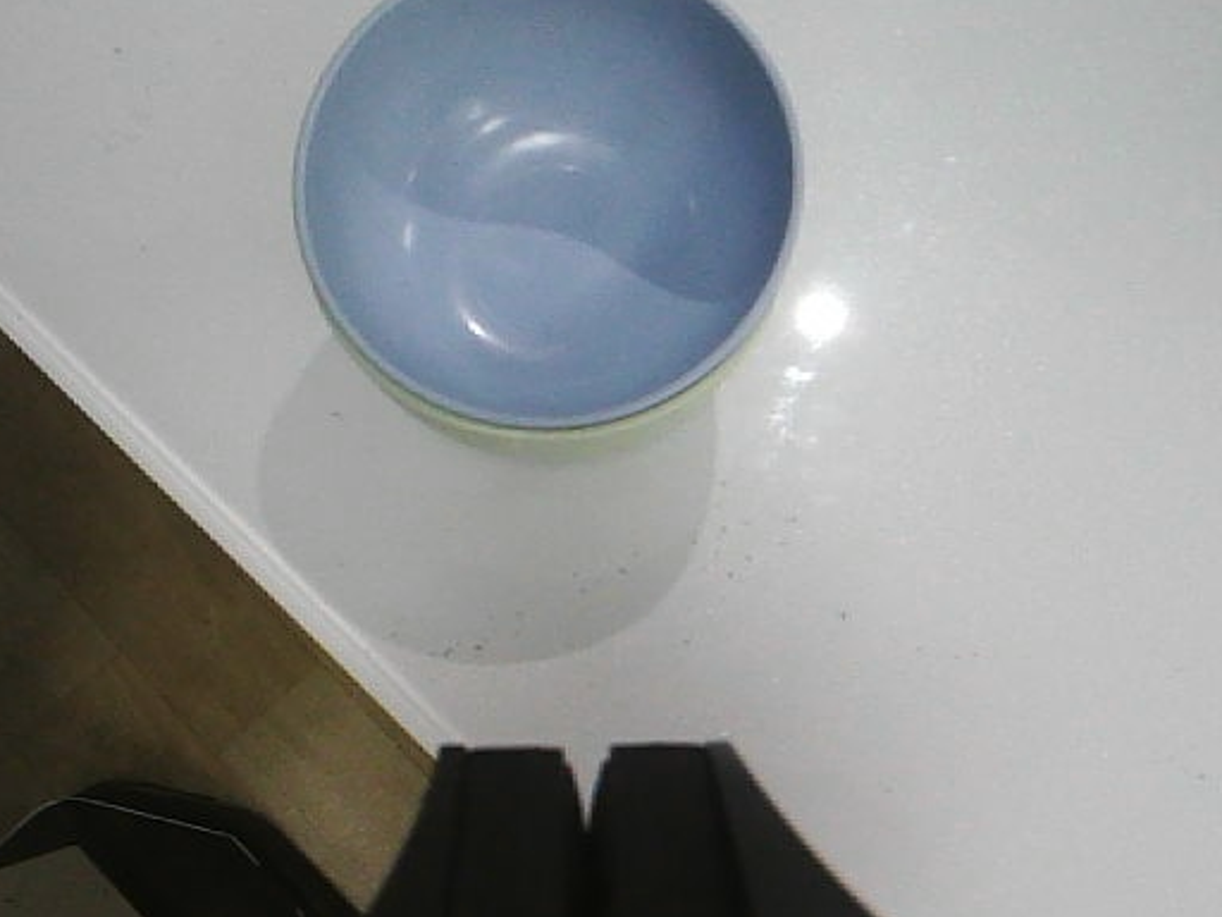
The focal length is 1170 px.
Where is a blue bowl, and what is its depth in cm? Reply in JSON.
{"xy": [550, 156], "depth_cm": 36.9}
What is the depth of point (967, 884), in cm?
32.0
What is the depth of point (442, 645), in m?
0.344
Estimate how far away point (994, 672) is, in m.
0.340
